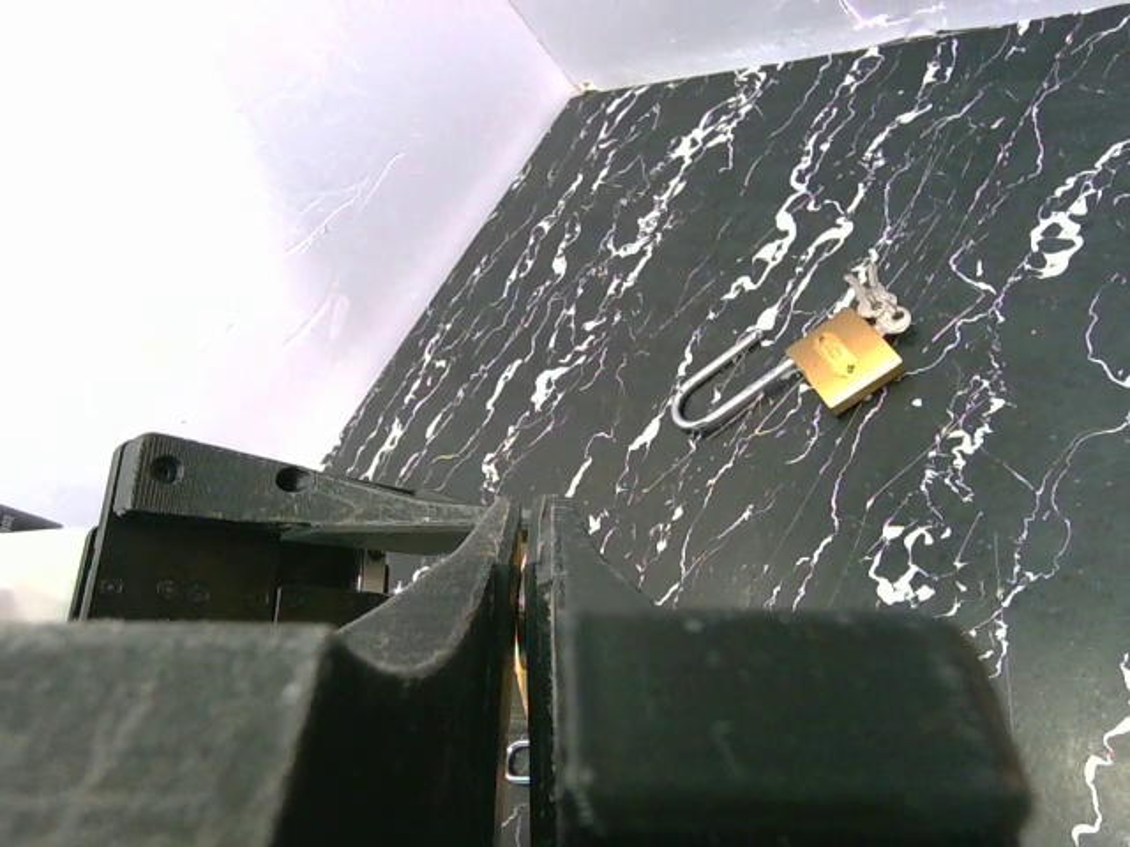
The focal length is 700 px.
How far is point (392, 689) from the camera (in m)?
0.045
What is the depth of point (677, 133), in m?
0.636
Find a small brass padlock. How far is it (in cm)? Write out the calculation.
Pixel: (841, 357)
Edge pixels: (811, 383), (881, 335)
Size in pixels = sqrt((881 - 811)^2 + (383 - 335)^2) = 85 px
Physical size: about 4.5 cm
Distance from the camera = focal length * physical size / size in pixels = 700 * 4.5 / 85 = 37.1 cm
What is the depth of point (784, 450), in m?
0.398
